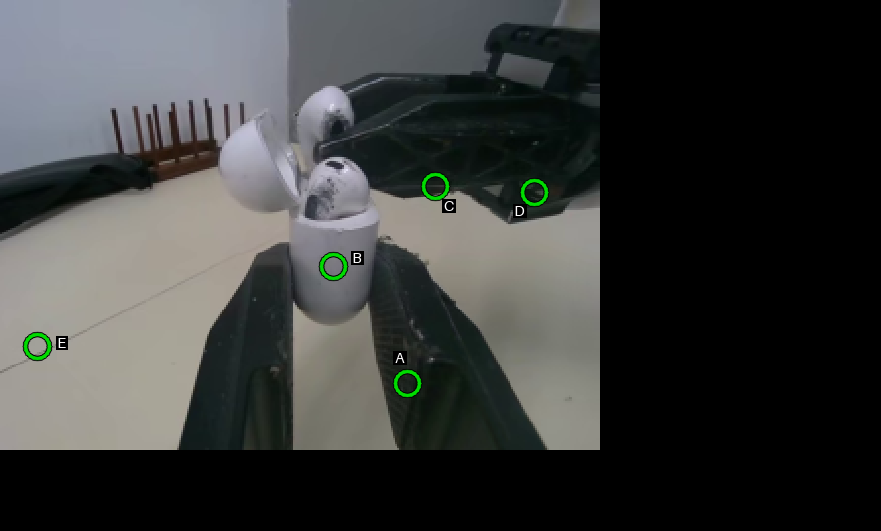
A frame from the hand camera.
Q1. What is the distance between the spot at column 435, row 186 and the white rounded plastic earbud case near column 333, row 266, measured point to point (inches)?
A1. 2 inches

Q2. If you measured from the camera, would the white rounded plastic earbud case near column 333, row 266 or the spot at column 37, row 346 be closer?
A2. the white rounded plastic earbud case near column 333, row 266

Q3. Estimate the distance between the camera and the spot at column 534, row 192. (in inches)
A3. 5 inches

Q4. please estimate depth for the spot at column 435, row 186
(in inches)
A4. 4 inches

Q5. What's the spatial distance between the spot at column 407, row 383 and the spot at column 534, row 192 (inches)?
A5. 4 inches

